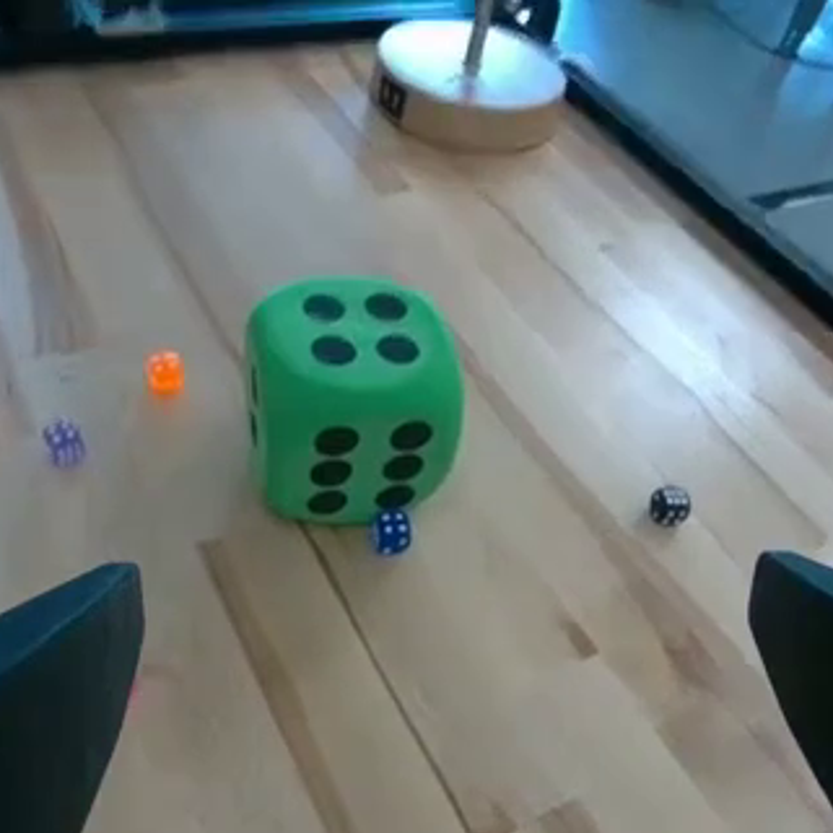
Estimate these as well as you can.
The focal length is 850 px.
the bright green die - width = 82 mm.
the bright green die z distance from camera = 317 mm.
